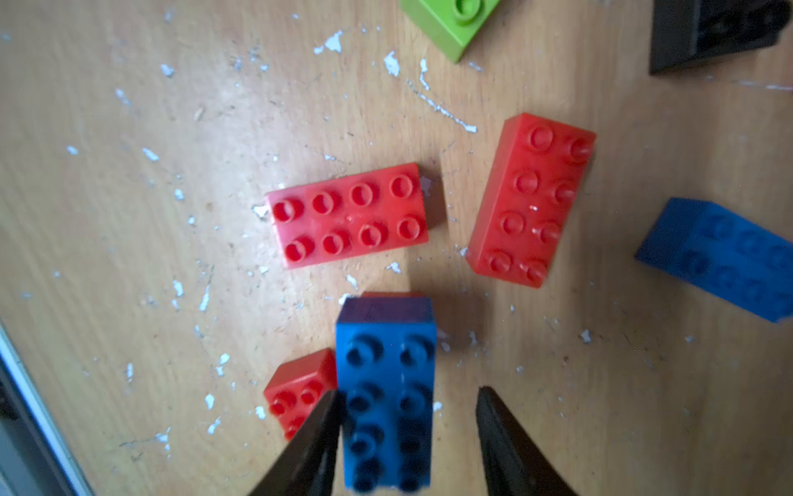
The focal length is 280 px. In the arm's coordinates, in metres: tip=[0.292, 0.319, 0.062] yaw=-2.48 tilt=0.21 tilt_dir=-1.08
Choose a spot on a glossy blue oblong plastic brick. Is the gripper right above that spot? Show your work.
Glossy blue oblong plastic brick: at (386, 356)
Spot straight below the gripper: (403, 404)
Gap right in the picture ≈ -0.005 m
Gap up in the picture ≈ 0.021 m
Picture right, in the arm's axes = (cos(yaw), sin(yaw)) = (cos(-2.48), sin(-2.48)) = (-0.789, -0.614)
Picture up, in the arm's axes = (-sin(yaw), cos(yaw)) = (0.614, -0.789)
Move = gap right × picture right + gap up × picture up = -0.005 × (-0.789, -0.614) + 0.021 × (0.614, -0.789) = (0.017, -0.013) m
New position = tip + move = (0.292, 0.319) + (0.017, -0.013) = (0.309, 0.306) m
Distance to move = √(0.017² + (-0.013)²) = 0.021 m
Lined up (within 0.02 m)? 0.021 ≥ 0.02, so no
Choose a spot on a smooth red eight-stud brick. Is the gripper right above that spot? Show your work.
Smooth red eight-stud brick: at (349, 215)
Spot straight below the gripper: (403, 404)
Gap right in the picture ≈ -0.021 m
Gap up in the picture ≈ 0.056 m
Picture right, in the arm's axes = (cos(yaw), sin(yaw)) = (cos(-2.48), sin(-2.48)) = (-0.789, -0.614)
Picture up, in the arm's axes = (-sin(yaw), cos(yaw)) = (0.614, -0.789)
Move = gap right × picture right + gap up × picture up = -0.021 × (-0.789, -0.614) + 0.056 × (0.614, -0.789) = (0.051, -0.031) m
New position = tip + move = (0.292, 0.319) + (0.051, -0.031) = (0.343, 0.288) m
Distance to move = √(0.051² + (-0.031)²) = 0.060 m
Lined up (within 0.02 m)? 0.060 ≥ 0.02, so no
